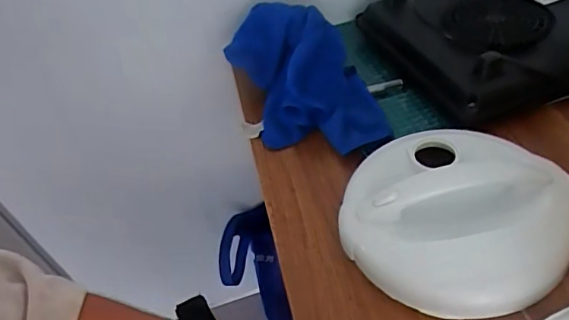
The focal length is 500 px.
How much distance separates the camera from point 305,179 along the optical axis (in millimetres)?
519

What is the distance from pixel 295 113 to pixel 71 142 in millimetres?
542

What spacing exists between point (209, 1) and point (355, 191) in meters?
0.30

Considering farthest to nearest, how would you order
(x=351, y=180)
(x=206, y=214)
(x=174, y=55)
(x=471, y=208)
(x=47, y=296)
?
(x=206, y=214), (x=174, y=55), (x=351, y=180), (x=471, y=208), (x=47, y=296)

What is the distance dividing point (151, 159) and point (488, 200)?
663 mm

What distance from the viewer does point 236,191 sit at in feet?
3.27

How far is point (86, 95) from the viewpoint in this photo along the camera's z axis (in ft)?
2.73

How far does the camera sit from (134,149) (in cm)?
91.5

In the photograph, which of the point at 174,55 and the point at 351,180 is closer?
the point at 351,180

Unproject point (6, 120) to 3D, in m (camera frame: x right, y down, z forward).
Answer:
(-0.492, -0.070, 0.916)

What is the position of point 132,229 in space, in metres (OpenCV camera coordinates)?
(-0.313, 0.144, 1.054)

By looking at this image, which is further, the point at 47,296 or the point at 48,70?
the point at 48,70

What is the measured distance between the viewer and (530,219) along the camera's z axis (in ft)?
1.30

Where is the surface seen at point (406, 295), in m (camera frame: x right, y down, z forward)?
(0.098, 0.109, 0.394)

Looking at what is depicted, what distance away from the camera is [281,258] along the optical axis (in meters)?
0.46

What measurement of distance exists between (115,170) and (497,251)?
2.476ft

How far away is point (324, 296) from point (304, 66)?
0.27 metres

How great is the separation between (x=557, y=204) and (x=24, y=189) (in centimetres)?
95.8

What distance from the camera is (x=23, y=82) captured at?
854 millimetres

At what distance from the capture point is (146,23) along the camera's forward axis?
631 millimetres

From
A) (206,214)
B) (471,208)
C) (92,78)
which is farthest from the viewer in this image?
(206,214)

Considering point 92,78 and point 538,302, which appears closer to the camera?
point 538,302

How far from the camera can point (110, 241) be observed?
105.6cm
